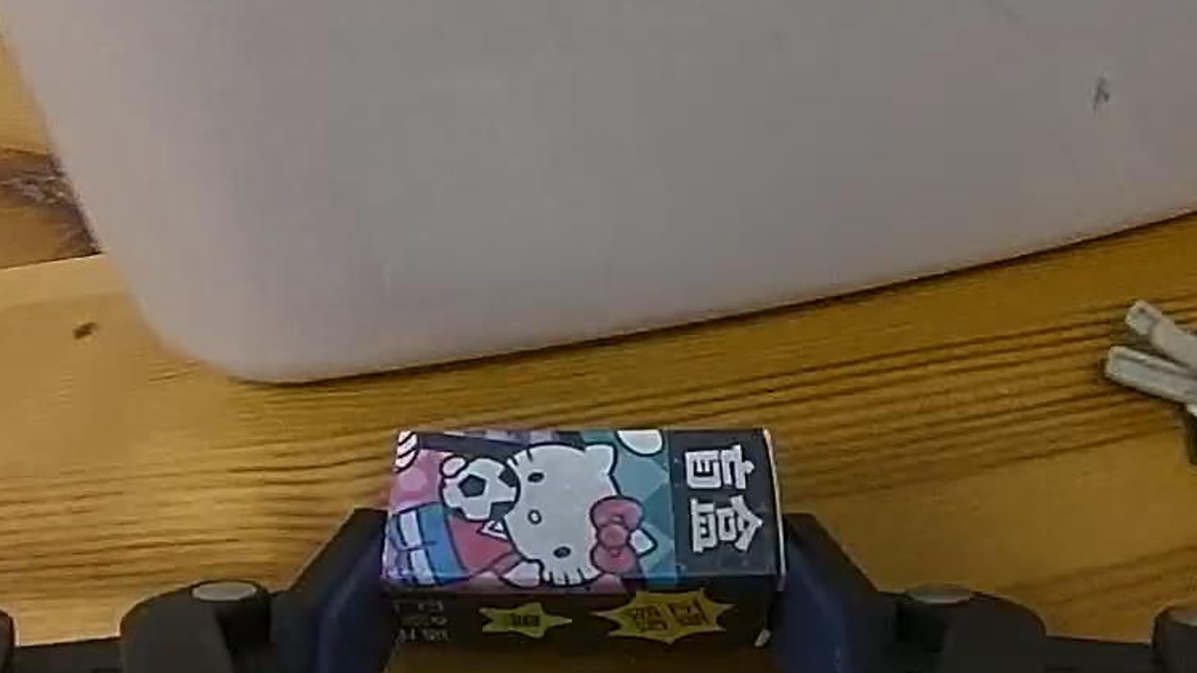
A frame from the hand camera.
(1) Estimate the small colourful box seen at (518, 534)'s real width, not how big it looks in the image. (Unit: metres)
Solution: 0.028 metres
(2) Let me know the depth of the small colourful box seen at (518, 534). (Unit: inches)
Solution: 5.6 inches
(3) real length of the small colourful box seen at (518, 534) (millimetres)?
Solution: 48 millimetres
